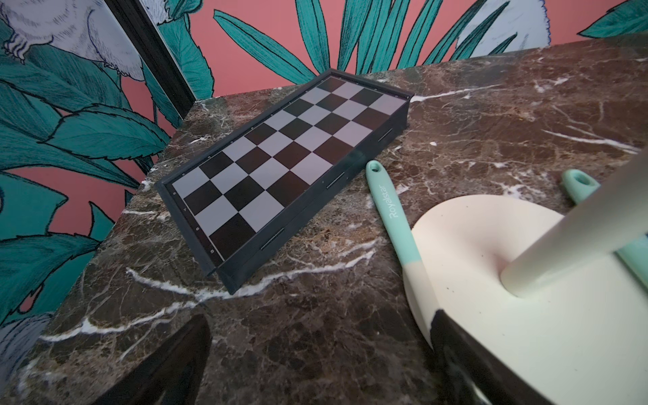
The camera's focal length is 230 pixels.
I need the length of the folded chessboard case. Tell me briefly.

Roughly 24.6 centimetres at its longest.

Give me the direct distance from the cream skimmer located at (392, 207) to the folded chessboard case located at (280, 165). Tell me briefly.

About 10.5 centimetres, straight-line.

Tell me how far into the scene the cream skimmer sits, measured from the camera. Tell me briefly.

Roughly 18.9 centimetres.

